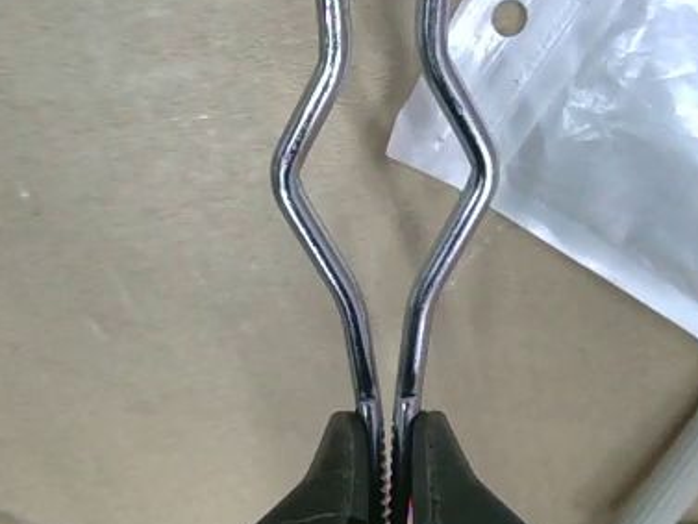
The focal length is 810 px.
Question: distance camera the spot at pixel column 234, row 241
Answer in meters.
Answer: 0.161

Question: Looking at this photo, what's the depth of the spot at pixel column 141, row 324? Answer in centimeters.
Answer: 17.3

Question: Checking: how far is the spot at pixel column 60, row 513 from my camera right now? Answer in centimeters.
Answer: 20.1

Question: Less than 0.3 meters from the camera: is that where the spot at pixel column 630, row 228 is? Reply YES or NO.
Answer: YES

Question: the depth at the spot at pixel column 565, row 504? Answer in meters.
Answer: 0.186

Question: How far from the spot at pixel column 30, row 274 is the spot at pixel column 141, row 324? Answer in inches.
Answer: 0.9

